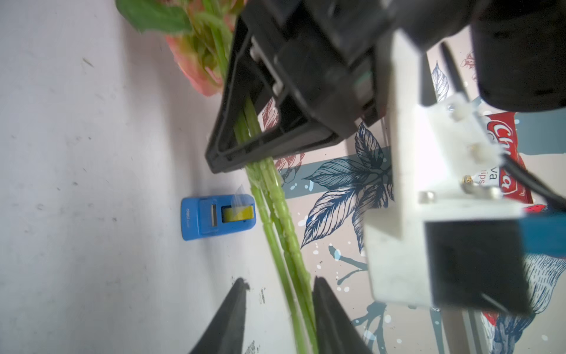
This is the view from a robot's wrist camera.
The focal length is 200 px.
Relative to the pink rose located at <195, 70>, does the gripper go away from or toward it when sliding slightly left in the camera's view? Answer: toward
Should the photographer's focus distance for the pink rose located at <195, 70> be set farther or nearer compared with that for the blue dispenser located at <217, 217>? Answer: nearer
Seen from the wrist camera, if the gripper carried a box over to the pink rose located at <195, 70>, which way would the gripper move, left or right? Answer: left
